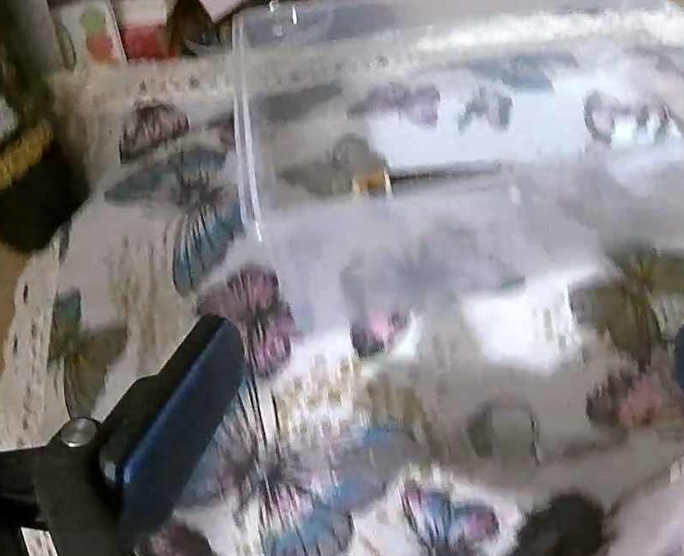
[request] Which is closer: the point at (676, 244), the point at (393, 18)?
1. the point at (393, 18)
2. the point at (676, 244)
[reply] 2.
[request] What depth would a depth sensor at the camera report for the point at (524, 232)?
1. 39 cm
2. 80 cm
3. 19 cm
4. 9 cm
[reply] 3.
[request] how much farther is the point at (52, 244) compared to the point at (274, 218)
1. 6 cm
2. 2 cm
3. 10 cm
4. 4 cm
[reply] 3.
